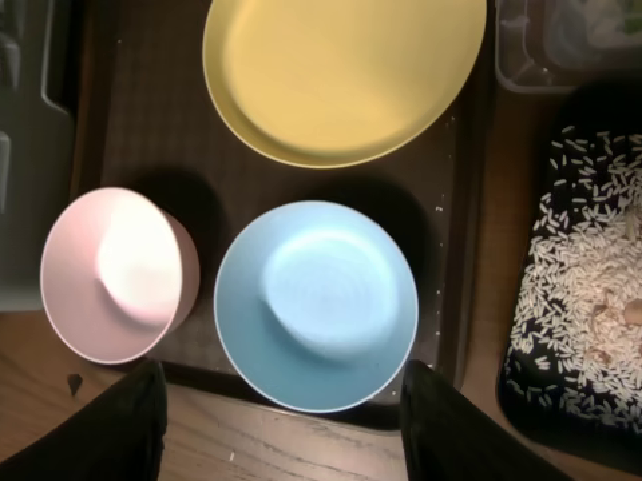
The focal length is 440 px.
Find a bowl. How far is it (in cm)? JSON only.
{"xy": [316, 305], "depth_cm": 29.2}
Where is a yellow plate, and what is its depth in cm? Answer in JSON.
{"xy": [337, 74], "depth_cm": 29.8}
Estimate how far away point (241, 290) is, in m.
0.282
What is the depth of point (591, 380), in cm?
24.1
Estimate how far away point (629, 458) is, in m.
0.228
